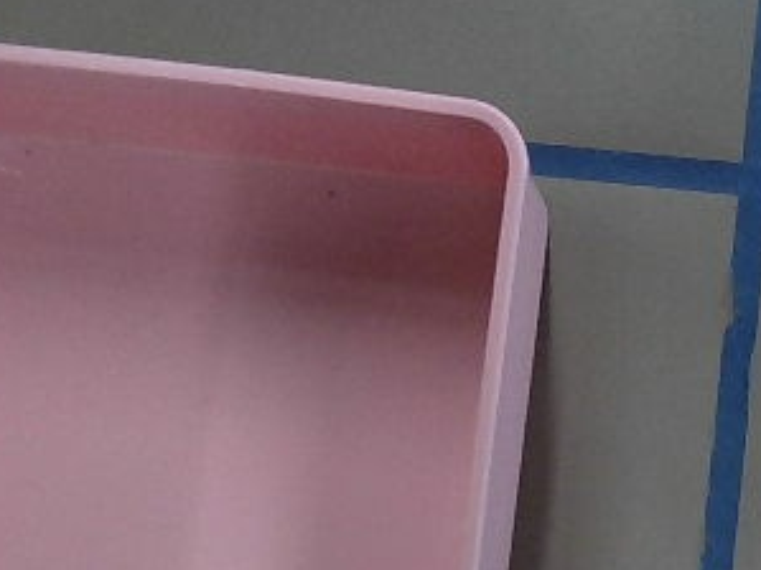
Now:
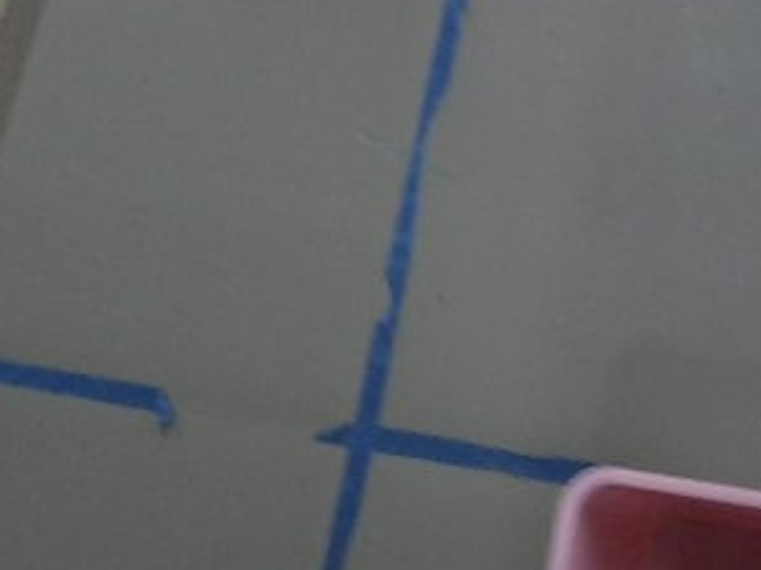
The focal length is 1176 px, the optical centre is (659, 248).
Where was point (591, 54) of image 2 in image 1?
out of view
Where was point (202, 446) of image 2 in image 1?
out of view
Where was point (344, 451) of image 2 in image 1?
out of view
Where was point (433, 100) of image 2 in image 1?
out of view
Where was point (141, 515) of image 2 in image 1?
out of view
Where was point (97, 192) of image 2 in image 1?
out of view
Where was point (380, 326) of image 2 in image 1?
out of view
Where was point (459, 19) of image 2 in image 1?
out of view
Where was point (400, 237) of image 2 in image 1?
out of view
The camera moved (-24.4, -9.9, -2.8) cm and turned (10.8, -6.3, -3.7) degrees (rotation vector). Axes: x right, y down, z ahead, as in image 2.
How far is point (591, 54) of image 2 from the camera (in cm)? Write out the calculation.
In image 1: out of view, so can't triangulate
Depth by eye ≈ 49.6 cm
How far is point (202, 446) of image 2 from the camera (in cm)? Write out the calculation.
In image 1: out of view, so can't triangulate
Depth by eye ≈ 47.8 cm
